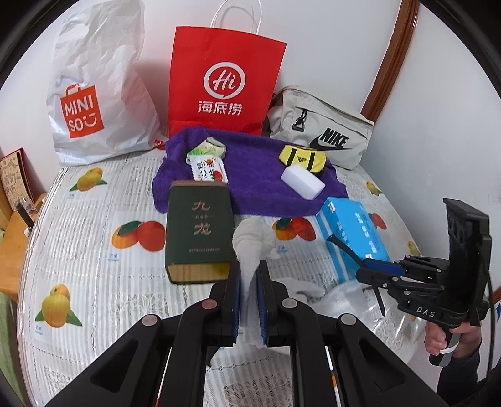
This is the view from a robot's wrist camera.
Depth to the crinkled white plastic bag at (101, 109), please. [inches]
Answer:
Roughly 8.3 inches from the viewpoint.
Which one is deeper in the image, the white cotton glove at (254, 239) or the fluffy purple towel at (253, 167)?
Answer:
That would be the fluffy purple towel.
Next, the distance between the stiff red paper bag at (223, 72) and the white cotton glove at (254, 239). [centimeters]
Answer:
35.3 centimeters
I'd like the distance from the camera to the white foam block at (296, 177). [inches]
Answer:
Depth: 14.3 inches.
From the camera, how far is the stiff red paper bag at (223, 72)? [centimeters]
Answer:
Depth: 30.3 centimeters.
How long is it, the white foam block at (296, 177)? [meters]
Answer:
I'd say 0.081 meters.
